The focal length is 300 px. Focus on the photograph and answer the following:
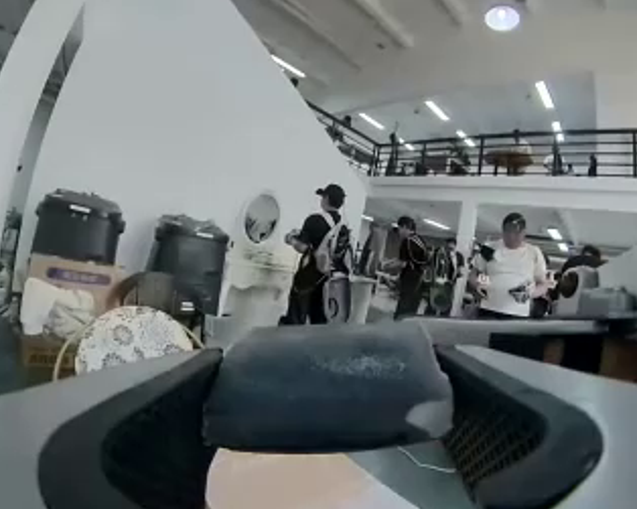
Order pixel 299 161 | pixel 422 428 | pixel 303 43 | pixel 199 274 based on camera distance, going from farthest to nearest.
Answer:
pixel 303 43
pixel 299 161
pixel 199 274
pixel 422 428

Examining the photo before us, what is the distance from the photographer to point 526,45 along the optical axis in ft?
13.676

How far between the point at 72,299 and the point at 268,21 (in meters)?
7.141

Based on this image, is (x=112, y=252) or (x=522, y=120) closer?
(x=112, y=252)

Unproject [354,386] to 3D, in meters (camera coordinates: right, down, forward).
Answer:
(0.011, 0.040, 0.091)

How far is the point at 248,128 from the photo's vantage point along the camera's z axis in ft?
9.922

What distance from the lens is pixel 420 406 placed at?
0.086 m

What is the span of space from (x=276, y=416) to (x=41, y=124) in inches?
217.15

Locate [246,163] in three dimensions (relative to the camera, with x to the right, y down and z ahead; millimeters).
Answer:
(-769, -956, 3090)

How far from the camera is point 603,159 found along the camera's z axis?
3.764 meters

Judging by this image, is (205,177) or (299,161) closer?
(205,177)

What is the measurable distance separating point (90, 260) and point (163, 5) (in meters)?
2.415

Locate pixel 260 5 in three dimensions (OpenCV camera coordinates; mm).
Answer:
(-1274, -5290, 5181)

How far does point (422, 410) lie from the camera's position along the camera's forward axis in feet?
0.281

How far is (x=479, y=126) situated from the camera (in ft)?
21.934

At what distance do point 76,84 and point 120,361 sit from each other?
2.386 meters

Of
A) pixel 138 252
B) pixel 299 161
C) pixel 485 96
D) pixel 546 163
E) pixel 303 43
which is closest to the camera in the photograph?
pixel 138 252

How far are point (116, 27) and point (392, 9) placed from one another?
5424 mm

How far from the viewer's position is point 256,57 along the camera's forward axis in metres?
2.906

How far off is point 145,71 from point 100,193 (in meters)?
1.154

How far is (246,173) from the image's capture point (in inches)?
122.50

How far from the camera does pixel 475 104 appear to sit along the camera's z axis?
5945 mm

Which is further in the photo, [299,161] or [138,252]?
[299,161]
